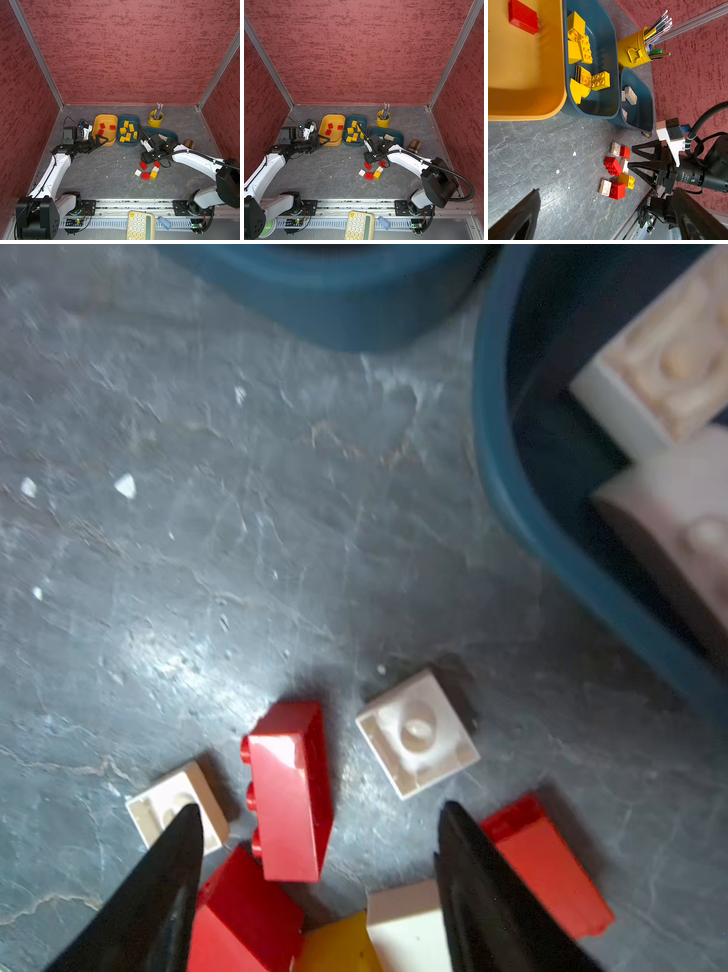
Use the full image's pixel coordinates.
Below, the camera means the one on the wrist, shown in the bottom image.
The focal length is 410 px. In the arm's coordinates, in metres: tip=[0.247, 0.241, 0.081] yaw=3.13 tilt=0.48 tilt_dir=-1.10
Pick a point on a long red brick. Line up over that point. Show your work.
Long red brick: at (287, 792)
Where the gripper would land: (351, 725)
Gap right in the picture ≈ -0.018 m
Gap up in the picture ≈ -0.012 m
Picture right, in the arm's axes = (cos(yaw), sin(yaw)) = (cos(3.13), sin(3.13)) = (-1.000, 0.012)
Picture up, in the arm's axes = (-sin(yaw), cos(yaw)) = (-0.012, -1.000)
Move = gap right * picture right + gap up * picture up = -0.018 * (-1.000, 0.012) + (-0.012) * (-0.012, -1.000) = (0.018, 0.012) m
Target = tip + move = (0.247, 0.241) + (0.018, 0.012) = (0.265, 0.253) m
Distance to move = sqrt(0.018^2 + 0.012^2) = 0.022 m
Lined up already (within 0.02 m)? 0.022 >= 0.02, so no
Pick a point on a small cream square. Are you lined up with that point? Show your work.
Small cream square: at (416, 732)
Where the gripper would land: (351, 725)
Gap right in the picture ≈ 0.024 m
Gap up in the picture ≈ 0.003 m
Picture right, in the arm's axes = (cos(yaw), sin(yaw)) = (cos(3.13), sin(3.13)) = (-1.000, 0.012)
Picture up, in the arm's axes = (-sin(yaw), cos(yaw)) = (-0.012, -1.000)
Move = gap right * picture right + gap up * picture up = 0.024 * (-1.000, 0.012) + 0.003 * (-0.012, -1.000) = (-0.024, -0.003) m
Target = tip + move = (0.247, 0.241) + (-0.024, -0.003) = (0.223, 0.238) m
Distance to move = sqrt((-0.024)^2 + (-0.003)^2) = 0.024 m
Lined up (within 0.02 m)? 0.024 >= 0.02, so no
